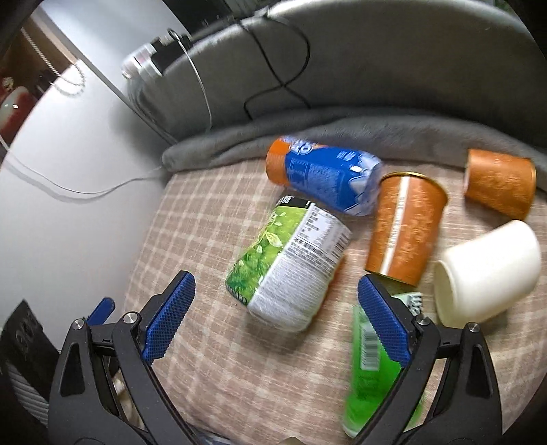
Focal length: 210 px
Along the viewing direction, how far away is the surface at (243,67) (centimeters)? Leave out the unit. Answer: 23
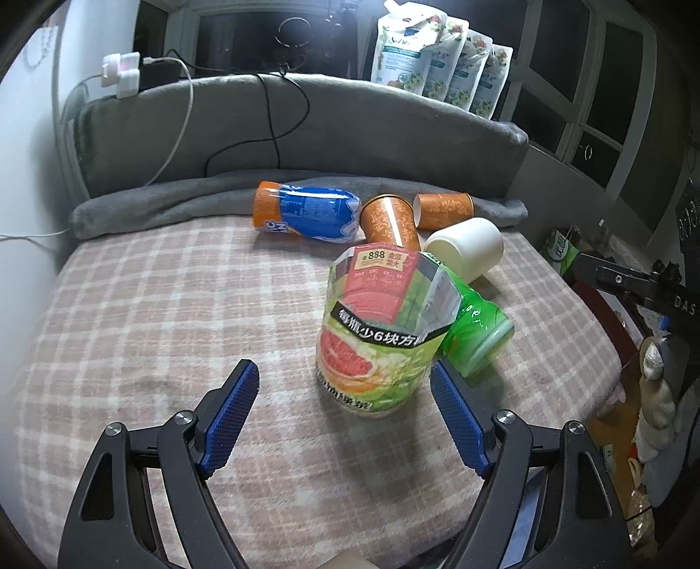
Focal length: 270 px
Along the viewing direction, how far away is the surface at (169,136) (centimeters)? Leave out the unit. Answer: 27
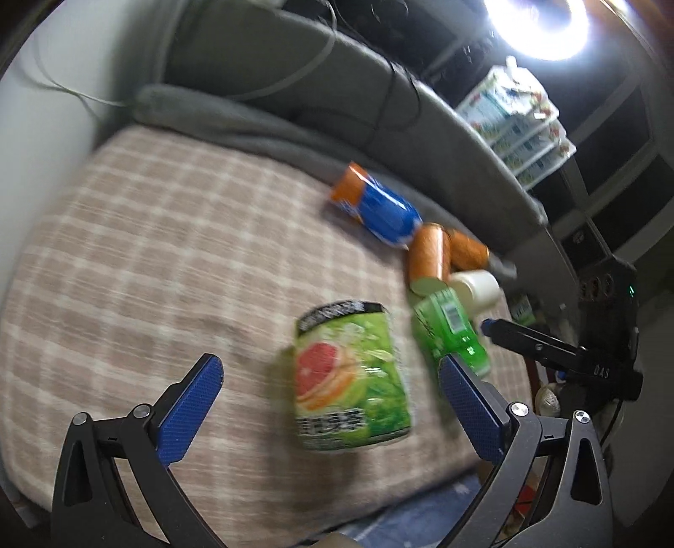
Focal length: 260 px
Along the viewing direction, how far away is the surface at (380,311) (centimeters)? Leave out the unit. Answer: 18
